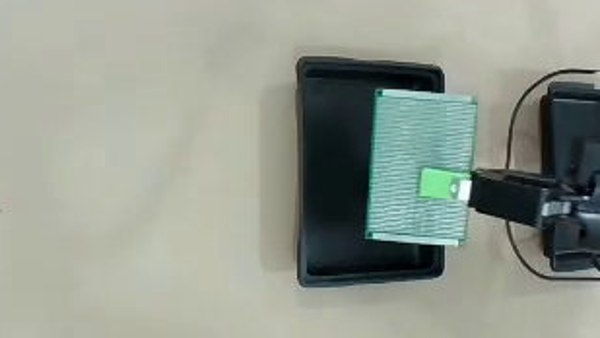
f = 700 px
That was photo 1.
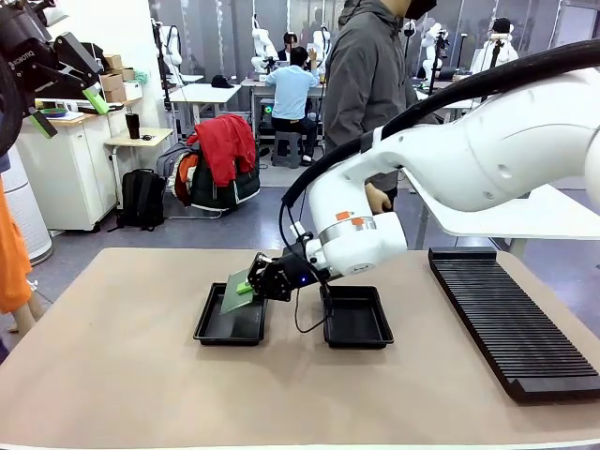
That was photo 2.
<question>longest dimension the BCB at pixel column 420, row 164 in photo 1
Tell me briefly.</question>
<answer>12.1 centimeters.</answer>
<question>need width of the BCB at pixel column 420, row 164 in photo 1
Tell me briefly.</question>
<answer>Approximately 8.2 centimeters.</answer>
